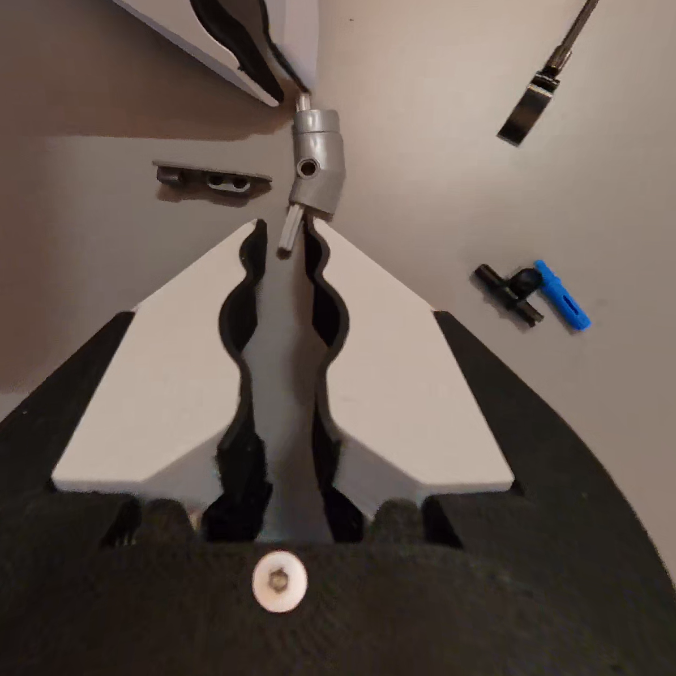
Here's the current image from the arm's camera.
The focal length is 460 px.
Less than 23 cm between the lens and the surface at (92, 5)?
yes
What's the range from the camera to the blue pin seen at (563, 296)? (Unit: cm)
14.8
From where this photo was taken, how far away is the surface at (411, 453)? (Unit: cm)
7.2
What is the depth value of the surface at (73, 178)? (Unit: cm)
15.1
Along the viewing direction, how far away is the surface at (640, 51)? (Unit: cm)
14.6
